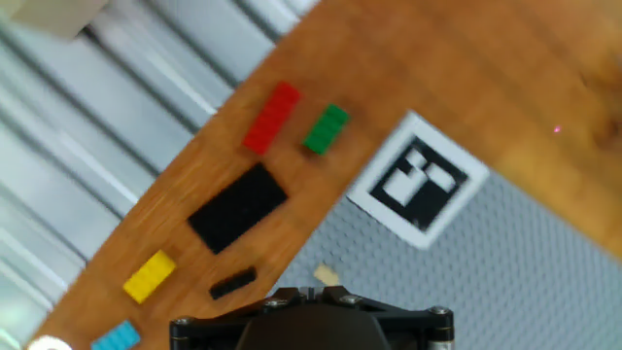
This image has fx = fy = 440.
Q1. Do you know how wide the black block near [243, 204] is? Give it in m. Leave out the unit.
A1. 0.032

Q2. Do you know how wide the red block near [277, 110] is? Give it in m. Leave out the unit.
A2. 0.015

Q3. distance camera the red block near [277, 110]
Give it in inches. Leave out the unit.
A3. 11.0

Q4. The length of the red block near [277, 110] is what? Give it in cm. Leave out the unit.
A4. 4.7

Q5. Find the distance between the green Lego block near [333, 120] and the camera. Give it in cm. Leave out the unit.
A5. 28.3

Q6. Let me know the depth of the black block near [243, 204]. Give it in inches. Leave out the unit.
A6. 11.6

